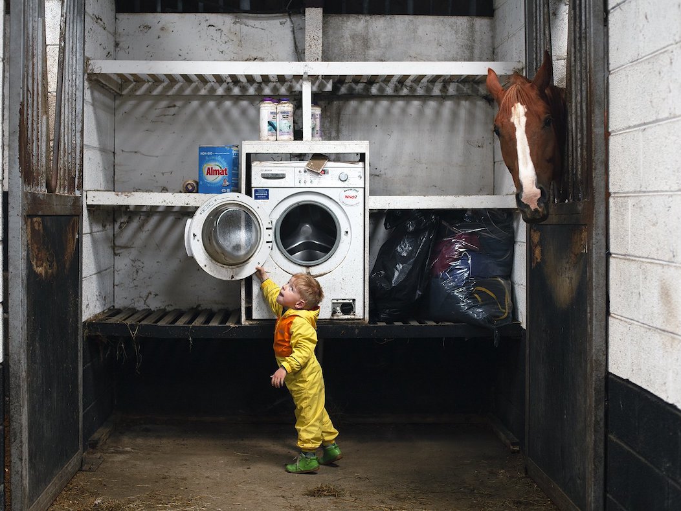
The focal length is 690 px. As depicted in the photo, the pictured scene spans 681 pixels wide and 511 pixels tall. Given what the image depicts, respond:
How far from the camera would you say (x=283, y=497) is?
332 cm

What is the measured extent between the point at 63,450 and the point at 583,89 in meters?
2.88

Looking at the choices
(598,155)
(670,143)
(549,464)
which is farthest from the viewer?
(549,464)

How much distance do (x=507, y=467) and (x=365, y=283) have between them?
1.24m

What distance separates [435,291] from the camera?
396 cm

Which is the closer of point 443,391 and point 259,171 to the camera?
point 259,171

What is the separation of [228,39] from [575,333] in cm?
286

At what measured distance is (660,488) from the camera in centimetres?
229

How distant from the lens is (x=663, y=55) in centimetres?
226

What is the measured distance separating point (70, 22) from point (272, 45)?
1.44 m

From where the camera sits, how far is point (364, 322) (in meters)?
3.88

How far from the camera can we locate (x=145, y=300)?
14.9 feet

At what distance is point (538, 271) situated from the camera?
11.2ft

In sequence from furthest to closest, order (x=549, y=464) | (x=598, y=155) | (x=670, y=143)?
(x=549, y=464), (x=598, y=155), (x=670, y=143)

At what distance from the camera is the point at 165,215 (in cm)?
450

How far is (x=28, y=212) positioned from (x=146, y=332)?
3.92 ft

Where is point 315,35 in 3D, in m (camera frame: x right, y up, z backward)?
(-0.16, 1.36, -4.31)

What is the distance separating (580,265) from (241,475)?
6.58 ft

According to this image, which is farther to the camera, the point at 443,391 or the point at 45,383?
the point at 443,391

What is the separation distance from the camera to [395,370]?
4.55 meters

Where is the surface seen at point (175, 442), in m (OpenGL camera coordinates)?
(-0.98, -1.11, -4.10)

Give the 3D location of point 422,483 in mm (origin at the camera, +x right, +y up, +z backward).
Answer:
(413, -1151, -3516)

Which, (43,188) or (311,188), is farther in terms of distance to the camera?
(311,188)
